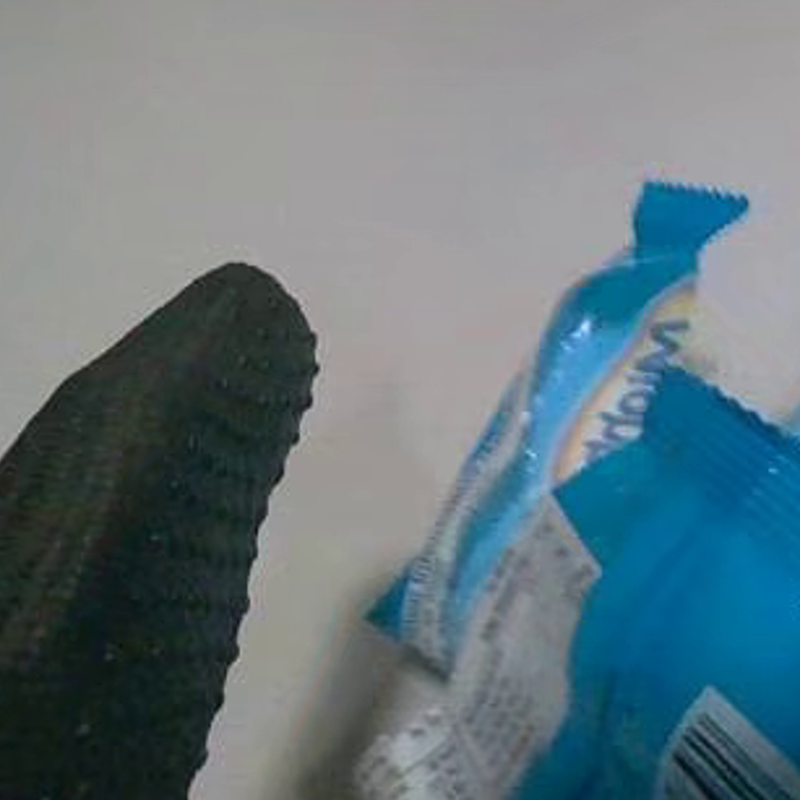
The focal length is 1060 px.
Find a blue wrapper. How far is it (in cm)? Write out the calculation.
Position in the image: (577, 402)
Edge pixels: (425, 656), (706, 190)
Apparent span = √((706 − 425)² + (656 − 190)²) = 544 px
Real span ≈ 8.5 cm
Distance = focal length × real span / apparent span = 1060 × 8.5 / 544 = 16.6 cm
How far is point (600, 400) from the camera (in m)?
0.163
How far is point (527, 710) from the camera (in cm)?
12.7
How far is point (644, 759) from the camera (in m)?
0.112
